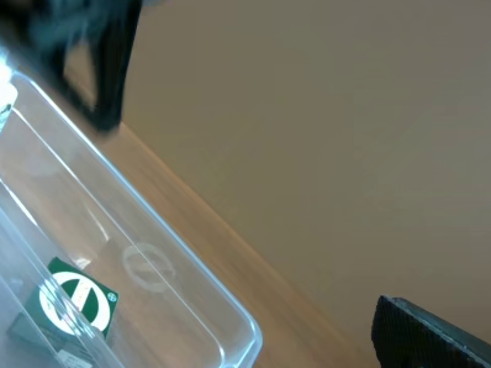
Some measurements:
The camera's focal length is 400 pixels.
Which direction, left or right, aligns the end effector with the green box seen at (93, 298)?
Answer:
Left
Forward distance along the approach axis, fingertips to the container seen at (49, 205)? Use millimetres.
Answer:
262 millimetres
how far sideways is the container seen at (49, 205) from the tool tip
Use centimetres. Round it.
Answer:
14 centimetres left
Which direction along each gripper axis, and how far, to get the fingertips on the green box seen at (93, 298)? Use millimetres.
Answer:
77 millimetres left / 145 millimetres down / 163 millimetres forward
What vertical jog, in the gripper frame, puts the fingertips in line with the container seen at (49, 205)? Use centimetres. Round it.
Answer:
12 centimetres down
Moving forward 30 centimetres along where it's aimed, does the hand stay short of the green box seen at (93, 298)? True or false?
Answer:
False
